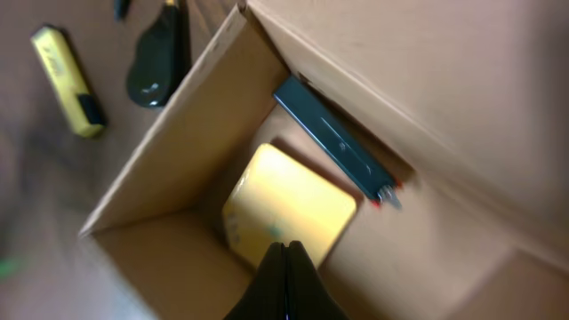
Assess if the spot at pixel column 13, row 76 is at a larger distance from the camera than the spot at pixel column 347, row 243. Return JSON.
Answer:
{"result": true}
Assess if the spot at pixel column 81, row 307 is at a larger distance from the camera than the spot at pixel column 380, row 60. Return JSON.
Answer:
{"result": true}
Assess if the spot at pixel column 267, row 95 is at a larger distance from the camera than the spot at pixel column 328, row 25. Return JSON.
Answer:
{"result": true}
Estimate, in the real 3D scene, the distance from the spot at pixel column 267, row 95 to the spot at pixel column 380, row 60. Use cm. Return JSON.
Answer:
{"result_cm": 9.9}
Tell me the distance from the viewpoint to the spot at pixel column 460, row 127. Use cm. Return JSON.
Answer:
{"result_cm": 9.8}
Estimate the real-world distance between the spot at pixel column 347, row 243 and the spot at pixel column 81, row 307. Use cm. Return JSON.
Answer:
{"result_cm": 25.6}
